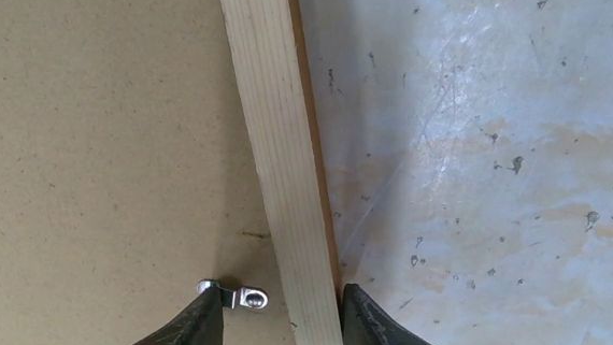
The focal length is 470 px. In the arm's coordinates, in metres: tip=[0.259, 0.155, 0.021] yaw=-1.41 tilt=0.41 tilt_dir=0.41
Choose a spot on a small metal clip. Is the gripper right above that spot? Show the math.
Small metal clip: at (250, 297)
Spot straight below the gripper: (283, 293)
Gap right in the picture ≈ -0.012 m
Gap up in the picture ≈ -0.008 m
Picture right, in the arm's axes = (cos(yaw), sin(yaw)) = (cos(-1.41), sin(-1.41)) = (0.160, -0.987)
Picture up, in the arm's axes = (-sin(yaw), cos(yaw)) = (0.987, 0.160)
Move = gap right × picture right + gap up × picture up = -0.012 × (0.160, -0.987) + (-0.008) × (0.987, 0.160) = (-0.010, 0.011) m
Goal = tip + move = (0.259, 0.155) + (-0.010, 0.011) = (0.249, 0.166) m
Length of the move = √((-0.010)² + 0.011²) = 0.015 m
Lined up (within 0.02 m)? 0.015 < 0.02, so yes
